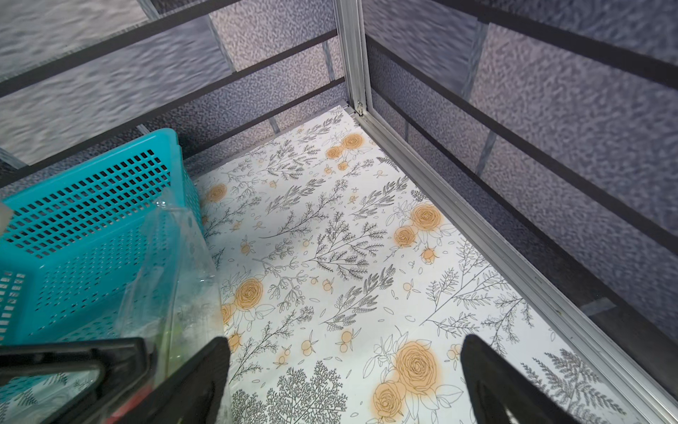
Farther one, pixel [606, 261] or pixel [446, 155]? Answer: pixel [446, 155]
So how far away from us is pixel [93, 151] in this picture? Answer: 40.1 cm
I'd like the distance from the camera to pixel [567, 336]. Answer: 23.8 cm
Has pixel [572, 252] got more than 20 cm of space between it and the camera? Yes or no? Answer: yes
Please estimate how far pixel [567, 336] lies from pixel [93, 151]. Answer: 70.2 cm
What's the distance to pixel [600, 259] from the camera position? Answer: 24.2 cm
